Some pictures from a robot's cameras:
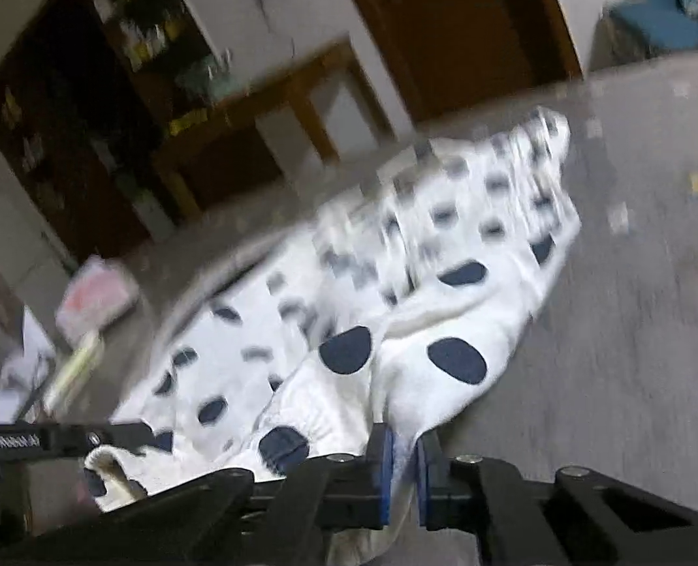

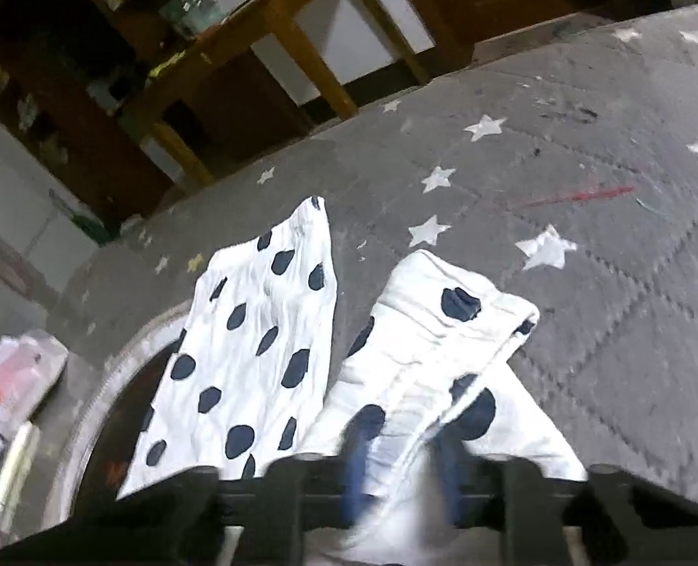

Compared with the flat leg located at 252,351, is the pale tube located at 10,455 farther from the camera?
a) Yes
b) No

a)

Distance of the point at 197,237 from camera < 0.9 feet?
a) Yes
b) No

b)

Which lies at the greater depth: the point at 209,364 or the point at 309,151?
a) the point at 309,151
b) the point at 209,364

a)

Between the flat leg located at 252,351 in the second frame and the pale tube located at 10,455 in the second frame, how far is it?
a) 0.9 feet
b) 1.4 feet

b)

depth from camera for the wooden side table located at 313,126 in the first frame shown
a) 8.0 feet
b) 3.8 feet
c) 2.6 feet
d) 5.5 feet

d)

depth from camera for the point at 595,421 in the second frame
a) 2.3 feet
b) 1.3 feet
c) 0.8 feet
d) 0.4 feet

d)

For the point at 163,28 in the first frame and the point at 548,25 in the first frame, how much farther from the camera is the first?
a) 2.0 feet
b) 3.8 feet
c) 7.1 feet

a)

